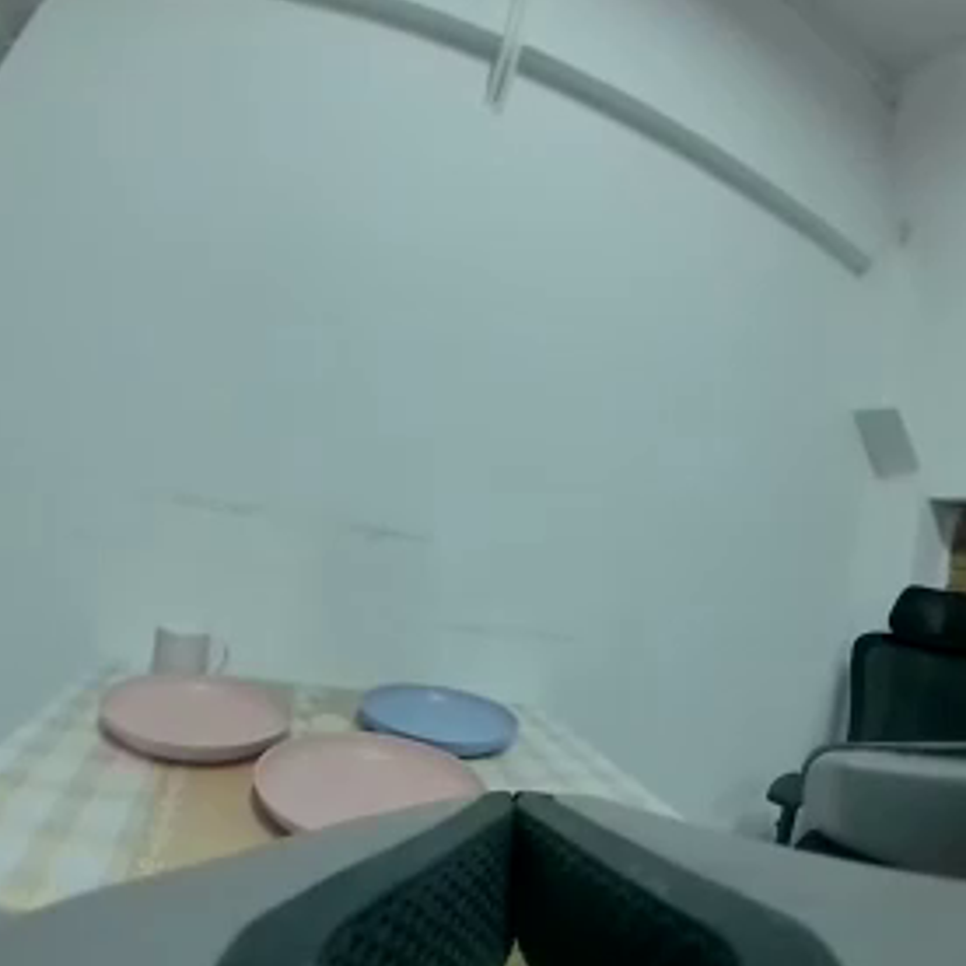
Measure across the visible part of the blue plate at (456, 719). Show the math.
True span ≈ 24.7 cm
Edge pixels: (364, 694), (511, 739)
Apparent span = √((511 - 364)² + (739 - 694)²) = 154 px
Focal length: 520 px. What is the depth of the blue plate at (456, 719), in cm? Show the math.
Distance = focal length × true span / apparent span = 520 × 24.7 / 154 = 83.4 cm
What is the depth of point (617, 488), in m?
1.096
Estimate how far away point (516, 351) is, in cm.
99.9
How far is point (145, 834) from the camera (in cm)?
37.6
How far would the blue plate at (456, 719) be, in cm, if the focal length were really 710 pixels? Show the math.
Distance = focal length × true span / apparent span = 710 × 24.7 / 154 = 113.9 cm
